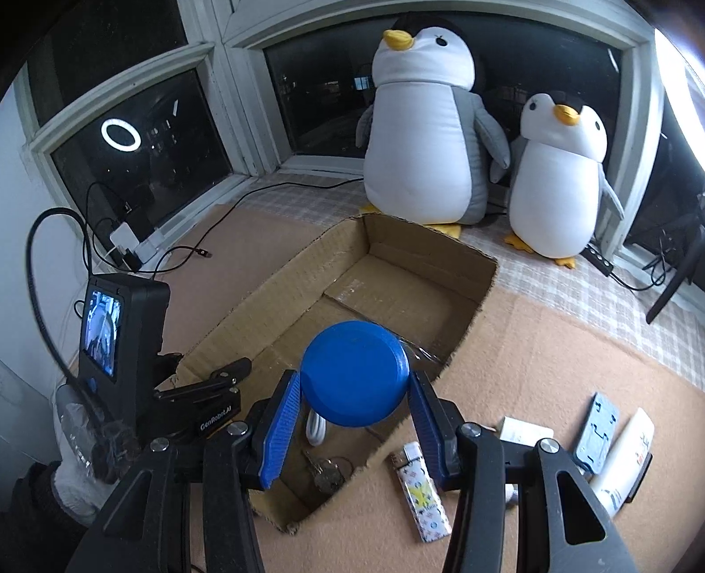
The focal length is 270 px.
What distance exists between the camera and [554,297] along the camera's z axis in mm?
254

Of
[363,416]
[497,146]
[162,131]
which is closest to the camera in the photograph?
[363,416]

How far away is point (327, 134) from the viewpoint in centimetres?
51.8

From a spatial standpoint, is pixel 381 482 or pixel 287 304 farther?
pixel 287 304

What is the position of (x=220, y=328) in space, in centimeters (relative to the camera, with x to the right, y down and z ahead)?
(-11.8, 3.6, 22.2)

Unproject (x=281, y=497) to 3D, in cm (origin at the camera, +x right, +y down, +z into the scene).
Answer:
(-5.3, 15.4, 15.2)

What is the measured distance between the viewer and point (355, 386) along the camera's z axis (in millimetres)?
110

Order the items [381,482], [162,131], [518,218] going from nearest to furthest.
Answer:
[381,482]
[518,218]
[162,131]

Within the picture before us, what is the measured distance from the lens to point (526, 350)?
0.220 metres

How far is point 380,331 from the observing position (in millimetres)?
117

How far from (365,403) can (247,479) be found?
0.061m

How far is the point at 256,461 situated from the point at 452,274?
0.817 feet

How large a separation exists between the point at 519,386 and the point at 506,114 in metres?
0.353

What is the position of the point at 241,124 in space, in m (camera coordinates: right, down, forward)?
(-0.249, -0.372, 0.509)

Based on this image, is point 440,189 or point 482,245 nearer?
point 440,189

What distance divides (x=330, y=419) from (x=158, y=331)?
10.6 centimetres

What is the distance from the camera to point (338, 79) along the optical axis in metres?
0.401

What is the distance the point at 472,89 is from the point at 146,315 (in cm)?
38.0

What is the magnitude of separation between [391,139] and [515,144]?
0.155 meters

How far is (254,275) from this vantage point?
0.355m

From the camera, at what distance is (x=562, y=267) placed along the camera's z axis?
0.282 m

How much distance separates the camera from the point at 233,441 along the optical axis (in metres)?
0.066

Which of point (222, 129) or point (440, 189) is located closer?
point (440, 189)
